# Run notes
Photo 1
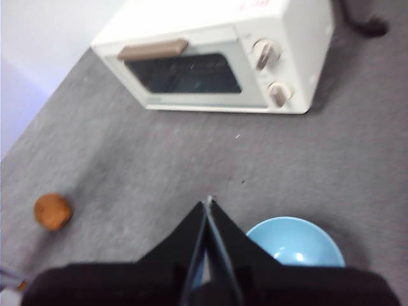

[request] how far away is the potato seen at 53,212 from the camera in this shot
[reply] 54.4 centimetres
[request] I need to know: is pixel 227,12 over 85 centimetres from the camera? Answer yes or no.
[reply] no
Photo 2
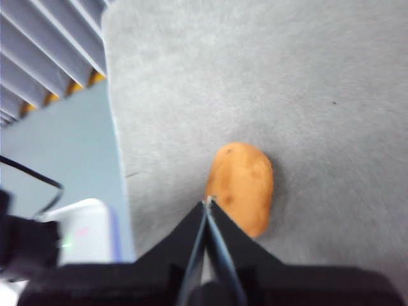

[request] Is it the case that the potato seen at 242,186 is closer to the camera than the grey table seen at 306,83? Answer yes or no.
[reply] yes
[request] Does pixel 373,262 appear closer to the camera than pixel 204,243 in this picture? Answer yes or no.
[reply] no
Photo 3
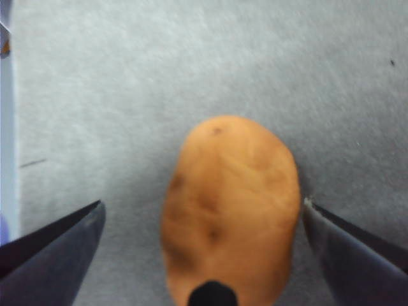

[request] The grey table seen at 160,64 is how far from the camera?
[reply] 19.8 centimetres
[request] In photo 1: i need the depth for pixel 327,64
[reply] 52.5 centimetres
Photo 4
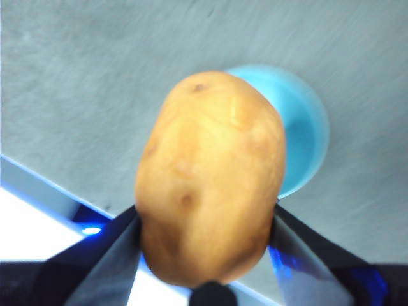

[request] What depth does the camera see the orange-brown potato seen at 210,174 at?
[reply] 9.3 centimetres
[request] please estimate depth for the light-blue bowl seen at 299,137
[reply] 26.4 centimetres
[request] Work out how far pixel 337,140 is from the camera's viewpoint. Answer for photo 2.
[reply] 28.2 centimetres
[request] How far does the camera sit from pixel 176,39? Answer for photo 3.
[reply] 20.3 centimetres
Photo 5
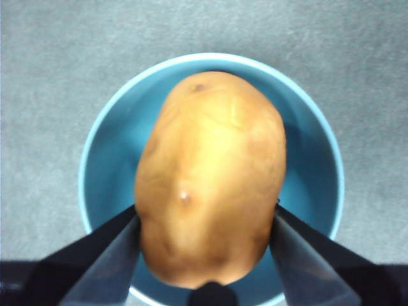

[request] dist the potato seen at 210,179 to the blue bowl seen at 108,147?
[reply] 7.7 centimetres
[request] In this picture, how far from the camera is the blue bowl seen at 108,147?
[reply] 14.8 centimetres
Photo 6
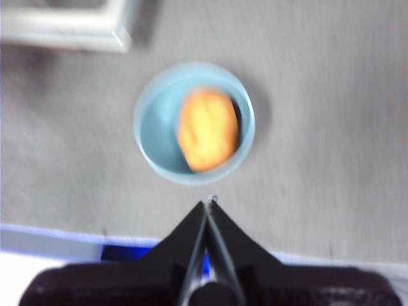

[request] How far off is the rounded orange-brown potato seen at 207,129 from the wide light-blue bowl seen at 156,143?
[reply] 6.6 centimetres
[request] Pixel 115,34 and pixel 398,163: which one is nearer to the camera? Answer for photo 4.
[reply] pixel 398,163
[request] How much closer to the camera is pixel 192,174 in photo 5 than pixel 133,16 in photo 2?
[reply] 36.7 centimetres
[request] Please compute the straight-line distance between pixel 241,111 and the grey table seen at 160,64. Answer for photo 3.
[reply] 6.8 centimetres
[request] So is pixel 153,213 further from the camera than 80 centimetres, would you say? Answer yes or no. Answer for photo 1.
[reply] no
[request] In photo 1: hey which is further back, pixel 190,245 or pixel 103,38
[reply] pixel 103,38
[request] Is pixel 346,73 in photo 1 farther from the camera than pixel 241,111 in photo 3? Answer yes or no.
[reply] yes
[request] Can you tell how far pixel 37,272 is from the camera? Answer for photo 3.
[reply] 8.3 centimetres
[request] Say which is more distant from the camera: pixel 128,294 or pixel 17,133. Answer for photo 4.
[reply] pixel 17,133
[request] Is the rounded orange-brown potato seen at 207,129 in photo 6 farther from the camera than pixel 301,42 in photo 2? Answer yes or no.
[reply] no
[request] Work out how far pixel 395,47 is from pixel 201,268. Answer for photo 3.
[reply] 17.1 centimetres
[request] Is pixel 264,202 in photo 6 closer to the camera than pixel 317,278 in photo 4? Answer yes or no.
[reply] no
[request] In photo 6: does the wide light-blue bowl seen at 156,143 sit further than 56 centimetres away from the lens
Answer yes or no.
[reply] no
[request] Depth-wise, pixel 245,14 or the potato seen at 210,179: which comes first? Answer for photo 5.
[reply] the potato seen at 210,179
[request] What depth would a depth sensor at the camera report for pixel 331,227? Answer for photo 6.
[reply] 29.9 centimetres
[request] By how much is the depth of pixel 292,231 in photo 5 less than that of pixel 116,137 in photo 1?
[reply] 57.6 centimetres
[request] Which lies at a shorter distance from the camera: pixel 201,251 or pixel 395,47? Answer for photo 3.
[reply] pixel 201,251
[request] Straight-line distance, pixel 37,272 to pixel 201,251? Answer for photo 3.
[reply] 5.0 centimetres
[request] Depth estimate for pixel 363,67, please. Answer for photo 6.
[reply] 32.5 centimetres
